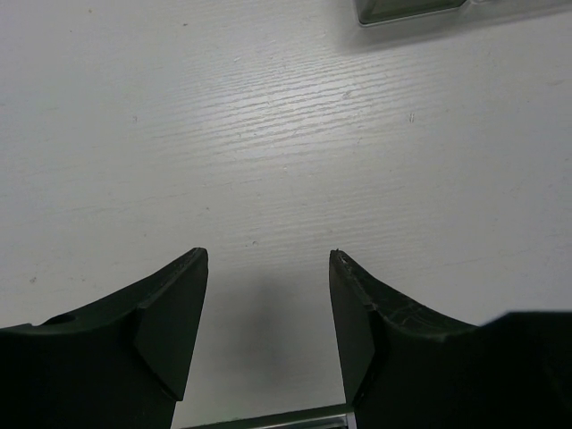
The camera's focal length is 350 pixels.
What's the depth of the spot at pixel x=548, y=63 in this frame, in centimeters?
24.2 centimeters.
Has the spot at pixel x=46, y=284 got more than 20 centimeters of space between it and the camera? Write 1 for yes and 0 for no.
1
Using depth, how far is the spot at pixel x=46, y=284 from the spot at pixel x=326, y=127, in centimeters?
23.8 centimeters.
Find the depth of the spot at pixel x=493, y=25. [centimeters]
24.1 centimeters.
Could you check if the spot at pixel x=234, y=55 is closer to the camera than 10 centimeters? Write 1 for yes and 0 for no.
0
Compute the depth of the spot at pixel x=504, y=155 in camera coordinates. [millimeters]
248 millimeters.
